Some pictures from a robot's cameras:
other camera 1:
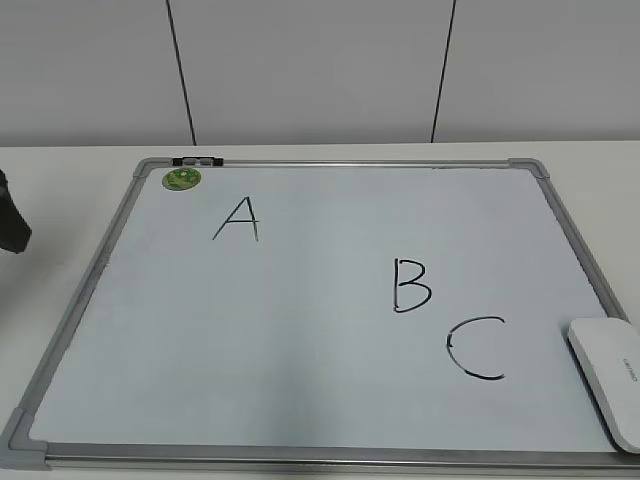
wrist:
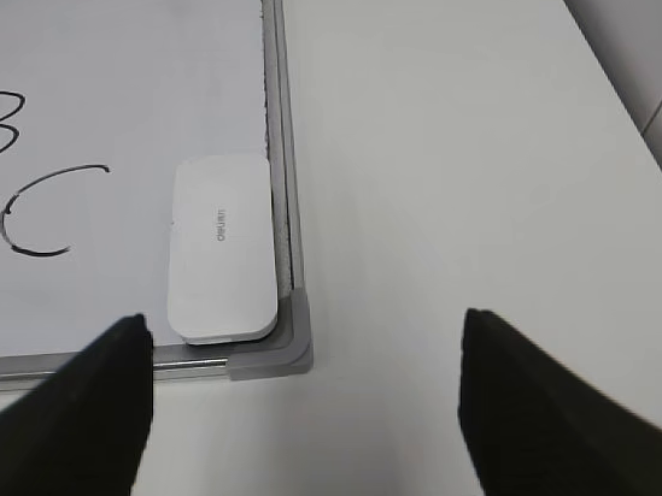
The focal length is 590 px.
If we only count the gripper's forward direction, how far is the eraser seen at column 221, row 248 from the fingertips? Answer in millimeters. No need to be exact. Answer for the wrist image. approx. 209 mm
